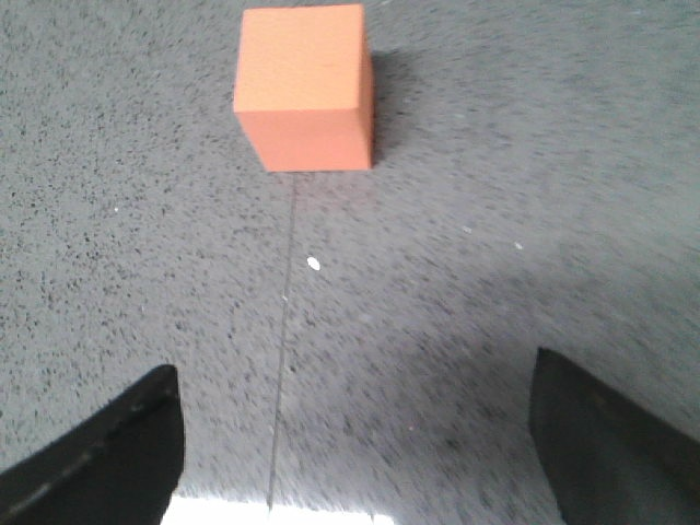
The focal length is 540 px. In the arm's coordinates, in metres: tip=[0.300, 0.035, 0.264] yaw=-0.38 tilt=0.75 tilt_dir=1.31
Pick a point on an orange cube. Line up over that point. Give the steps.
Orange cube: pixel (304, 81)
Where the gripper would land: (397, 434)
Gap right in the picture: about -0.032 m
Gap up in the picture: about 0.157 m
Picture right, in the arm's axes = (cos(yaw), sin(yaw)) = (cos(-0.38), sin(-0.38)) = (0.929, -0.371)
Picture up, in the arm's axes = (-sin(yaw), cos(yaw)) = (0.371, 0.929)
Move = gap right * picture right + gap up * picture up = -0.032 * (0.929, -0.371) + 0.157 * (0.371, 0.929) = (0.029, 0.158) m
Goal = tip + move = (0.300, 0.035) + (0.029, 0.158) = (0.329, 0.193) m
Length of the move = sqrt(0.029^2 + 0.158^2) = 0.161 m
Lined up to begin with (within 0.02 m)? 0.161 >= 0.02, so no
